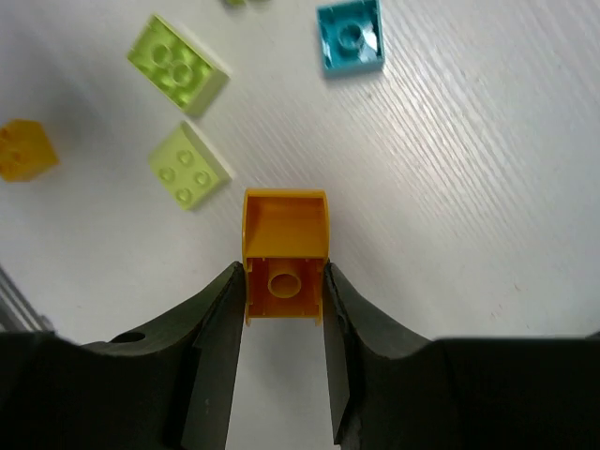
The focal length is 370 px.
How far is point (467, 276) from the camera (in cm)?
21.9
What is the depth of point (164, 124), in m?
0.237
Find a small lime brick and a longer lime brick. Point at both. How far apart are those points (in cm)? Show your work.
Small lime brick: at (184, 164), depth ≈ 21.8 cm
Longer lime brick: at (182, 72), depth ≈ 20.9 cm
Gap across the image ≈ 5.1 cm
Depth gap = 21.8 - 20.9 = 0.9 cm
Straight-line distance = √(gap across the image² + depth gap²) = √(5.1² + 0.9²) = 5.2 cm
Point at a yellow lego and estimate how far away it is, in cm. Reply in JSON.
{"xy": [25, 147], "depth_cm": 23.8}
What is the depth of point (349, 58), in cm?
19.4
